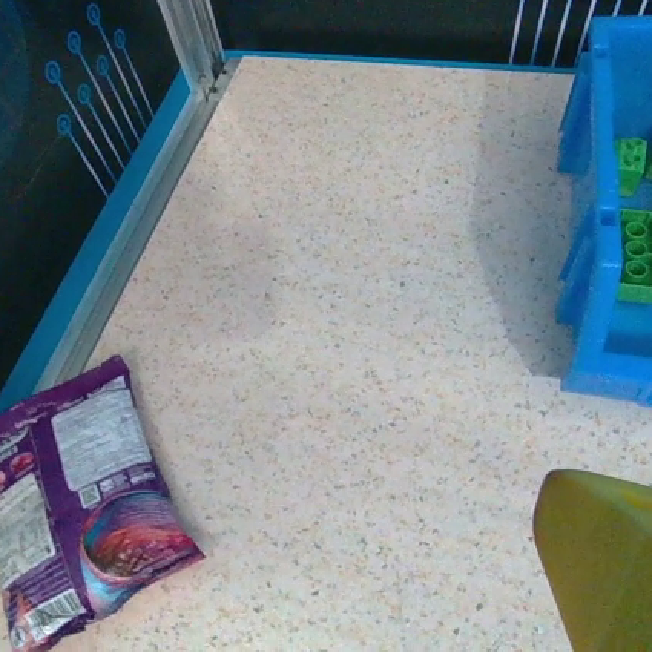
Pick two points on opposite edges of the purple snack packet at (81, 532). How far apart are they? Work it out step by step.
True size ≈ 15.8 cm
Endpoints: (20, 403), (118, 609)
Size in pixels = √((118 − 20)² + (609 − 403)²) = 228 px
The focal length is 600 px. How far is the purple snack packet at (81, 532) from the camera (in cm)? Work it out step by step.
Distance from the camera = focal length × true size ÷ size in pixels = 600 × 15.8 ÷ 228 = 41.6 cm
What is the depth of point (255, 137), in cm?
56.9
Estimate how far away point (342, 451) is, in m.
0.40
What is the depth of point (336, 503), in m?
0.38
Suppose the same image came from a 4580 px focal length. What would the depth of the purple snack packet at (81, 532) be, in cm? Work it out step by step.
Distance from the camera = focal length × true size ÷ size in pixels = 4580 × 15.8 ÷ 228 = 317.4 cm
